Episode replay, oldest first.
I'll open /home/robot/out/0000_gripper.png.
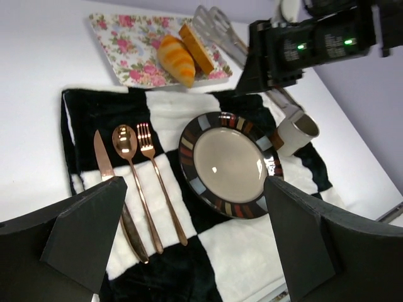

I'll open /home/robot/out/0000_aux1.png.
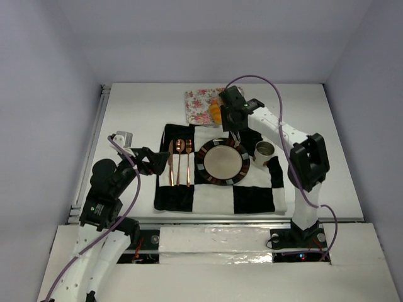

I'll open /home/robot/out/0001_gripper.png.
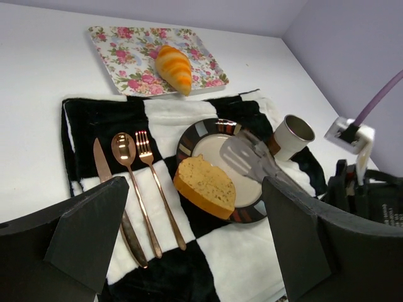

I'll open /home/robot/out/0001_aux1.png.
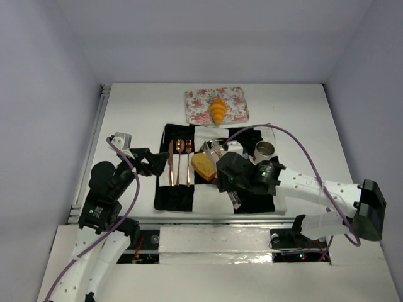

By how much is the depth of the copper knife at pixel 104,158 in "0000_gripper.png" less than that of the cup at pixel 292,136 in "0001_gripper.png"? 12.6 centimetres.
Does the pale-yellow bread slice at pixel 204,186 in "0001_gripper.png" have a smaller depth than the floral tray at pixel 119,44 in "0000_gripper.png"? Yes.
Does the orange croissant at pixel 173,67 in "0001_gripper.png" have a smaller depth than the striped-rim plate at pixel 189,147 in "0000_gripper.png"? No.
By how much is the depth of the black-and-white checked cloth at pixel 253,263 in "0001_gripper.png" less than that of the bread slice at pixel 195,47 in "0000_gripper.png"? 11.8 centimetres.
